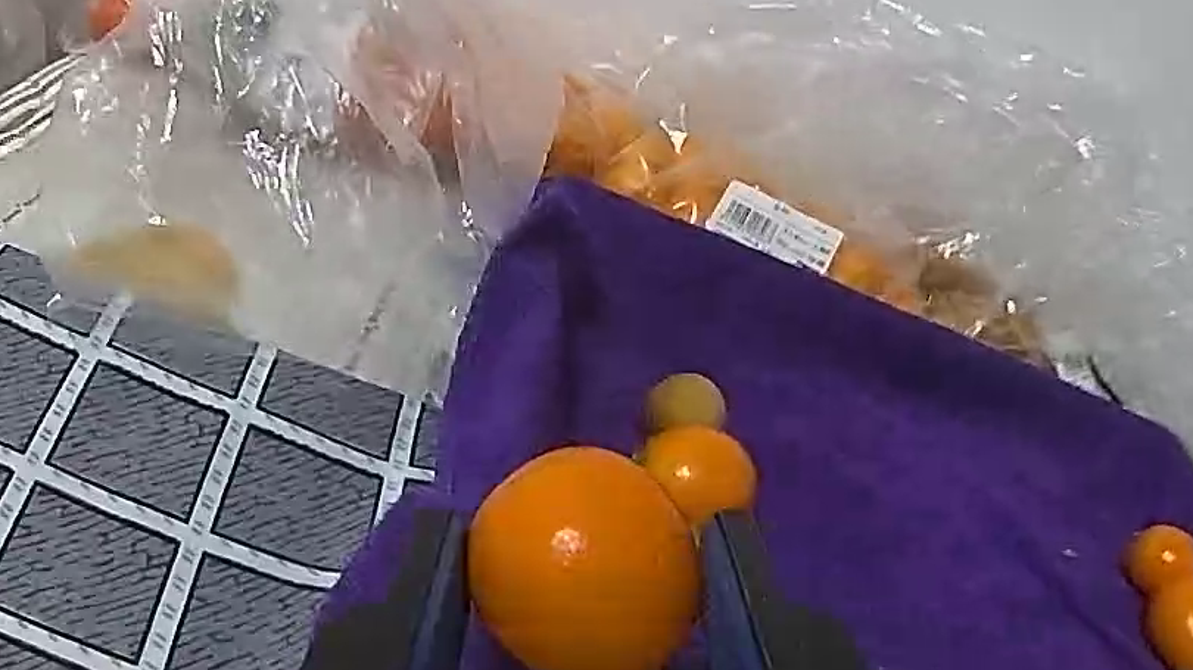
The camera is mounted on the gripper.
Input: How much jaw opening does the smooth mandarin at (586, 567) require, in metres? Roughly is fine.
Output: 0.03 metres.
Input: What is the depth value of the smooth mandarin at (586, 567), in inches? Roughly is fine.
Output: 4 inches.
